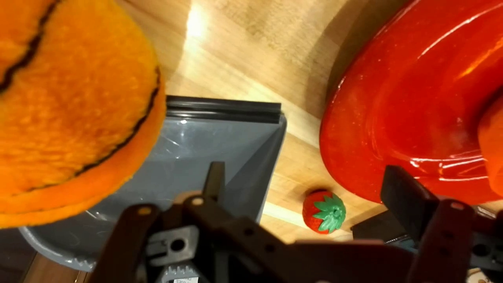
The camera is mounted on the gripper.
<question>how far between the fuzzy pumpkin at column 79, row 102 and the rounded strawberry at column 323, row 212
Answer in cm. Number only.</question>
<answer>23.7</answer>
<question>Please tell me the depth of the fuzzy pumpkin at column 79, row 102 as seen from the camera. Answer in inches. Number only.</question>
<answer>4.3</answer>
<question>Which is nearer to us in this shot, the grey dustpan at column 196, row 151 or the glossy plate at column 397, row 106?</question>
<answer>glossy plate</answer>
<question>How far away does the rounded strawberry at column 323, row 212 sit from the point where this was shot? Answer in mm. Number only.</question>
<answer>283</answer>
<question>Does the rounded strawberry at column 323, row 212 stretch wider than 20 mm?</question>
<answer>Yep</answer>
